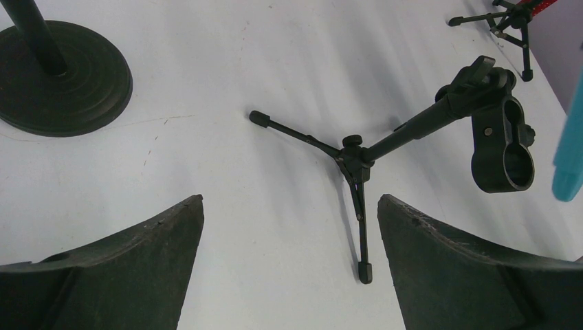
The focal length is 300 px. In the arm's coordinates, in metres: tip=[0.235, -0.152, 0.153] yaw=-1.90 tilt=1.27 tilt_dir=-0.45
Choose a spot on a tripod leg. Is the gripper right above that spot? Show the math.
Tripod leg: pixel (260, 118)
Going straight down, the gripper lands at: (236, 239)
Error right in the image ≈ 0.015 m
Error up in the image ≈ 0.123 m
Image right, in the arm's axes = (cos(yaw), sin(yaw)) = (cos(-1.90), sin(-1.90)) = (-0.323, -0.946)
Image up, in the arm's axes = (-sin(yaw), cos(yaw)) = (0.946, -0.323)
Move = error right * image right + error up * image up = 0.015 * (-0.323, -0.946) + 0.123 * (0.946, -0.323) = (0.112, -0.054) m
Goal = tip + move = (0.235, -0.152) + (0.112, -0.054) = (0.347, -0.206) m
Length of the move = sqrt(0.112^2 + (-0.054)^2) = 0.124 m
Lined up (within 0.02 m)? 0.124 >= 0.02, so no
